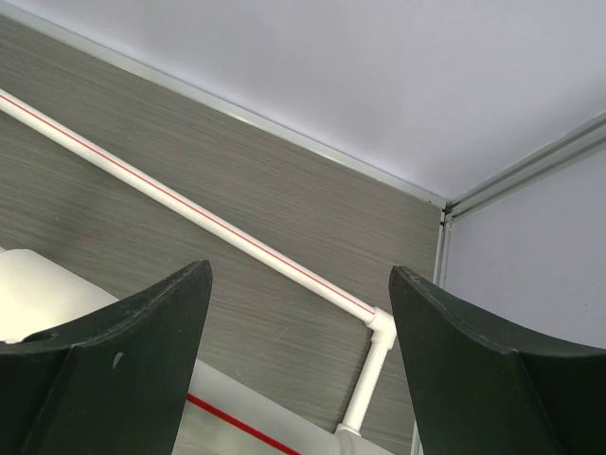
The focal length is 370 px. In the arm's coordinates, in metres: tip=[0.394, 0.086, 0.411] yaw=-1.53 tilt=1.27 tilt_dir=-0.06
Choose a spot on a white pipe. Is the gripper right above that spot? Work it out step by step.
White pipe: at (375, 318)
Spot straight below the gripper: (209, 344)
Gap right in the image: about 0.242 m
Gap up in the image: about 0.043 m
Image right, in the arm's axes = (cos(yaw), sin(yaw)) = (cos(-1.53), sin(-1.53)) = (0.041, -0.999)
Image up, in the arm's axes = (-sin(yaw), cos(yaw)) = (0.999, 0.041)
Move = gap right * image right + gap up * image up = 0.242 * (0.041, -0.999) + 0.043 * (0.999, 0.041) = (0.053, -0.240) m
Goal = tip + move = (0.394, 0.086) + (0.053, -0.240) = (0.447, -0.154) m
Distance to move = sqrt(0.053^2 + (-0.240)^2) = 0.246 m
Lined up (within 0.02 m)? 0.246 >= 0.02, so no
